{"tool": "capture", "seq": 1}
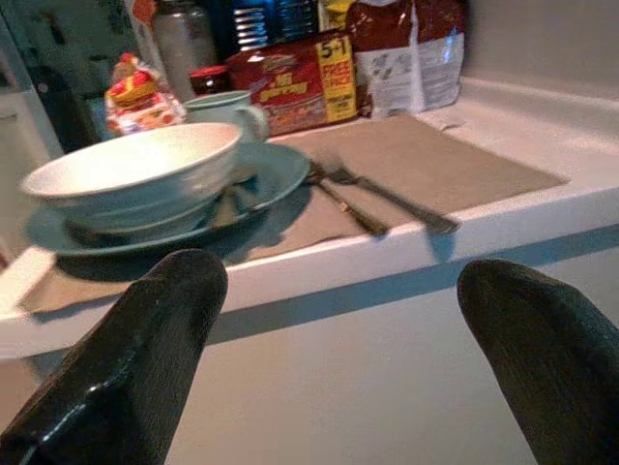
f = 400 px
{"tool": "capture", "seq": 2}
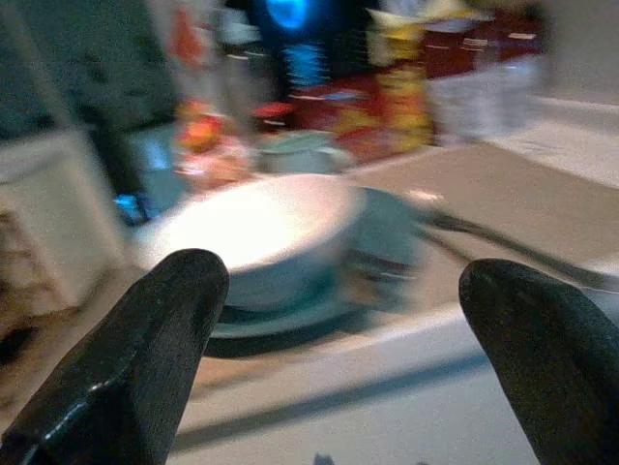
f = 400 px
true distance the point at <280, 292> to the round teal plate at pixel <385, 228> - 13.0 cm
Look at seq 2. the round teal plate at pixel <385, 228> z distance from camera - 33.5 cm
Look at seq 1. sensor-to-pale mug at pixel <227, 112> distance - 44.1 cm
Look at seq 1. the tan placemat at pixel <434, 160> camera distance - 39.3 cm
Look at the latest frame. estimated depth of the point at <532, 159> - 45.4 cm
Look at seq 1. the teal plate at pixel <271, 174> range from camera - 37.5 cm
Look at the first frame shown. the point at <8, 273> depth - 30.0 cm
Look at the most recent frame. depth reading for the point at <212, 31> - 59.9 cm
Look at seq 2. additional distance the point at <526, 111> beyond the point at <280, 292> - 31.2 cm
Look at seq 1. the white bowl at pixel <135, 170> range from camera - 34.9 cm
